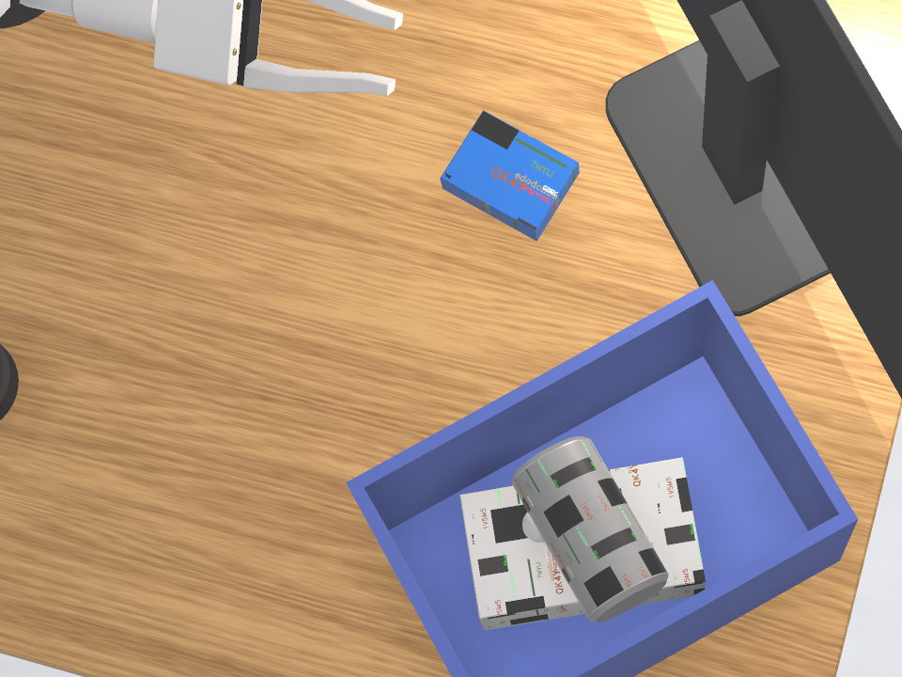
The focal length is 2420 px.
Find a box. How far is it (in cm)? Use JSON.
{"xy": [509, 175], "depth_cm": 192.0}
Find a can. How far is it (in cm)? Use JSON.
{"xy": [589, 528], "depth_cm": 171.9}
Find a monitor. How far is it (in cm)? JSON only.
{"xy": [772, 160], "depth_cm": 183.3}
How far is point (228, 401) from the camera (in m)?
1.919
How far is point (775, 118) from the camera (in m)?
1.756
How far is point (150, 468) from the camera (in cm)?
191.0
